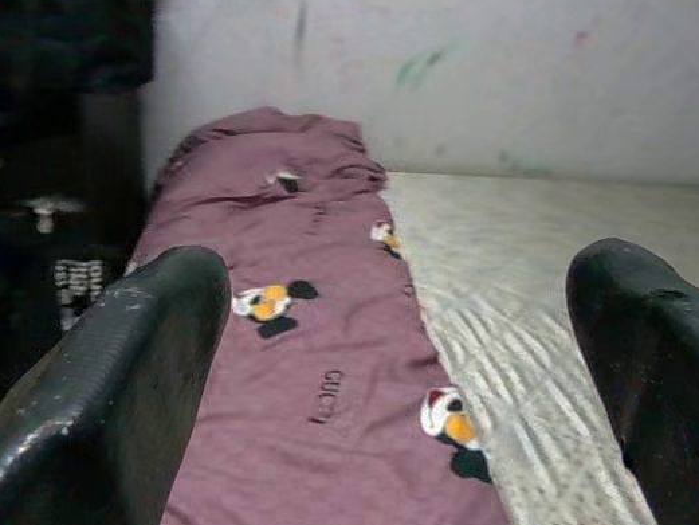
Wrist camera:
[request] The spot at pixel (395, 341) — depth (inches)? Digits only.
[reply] 28.5
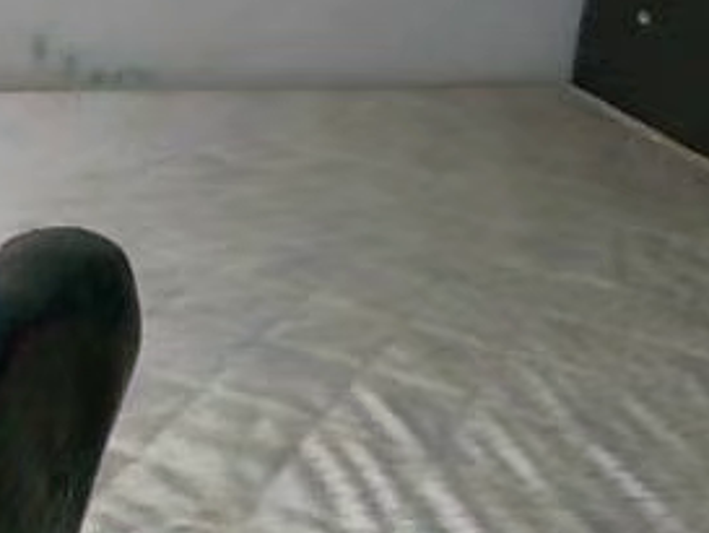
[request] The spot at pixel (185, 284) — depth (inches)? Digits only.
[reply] 37.5
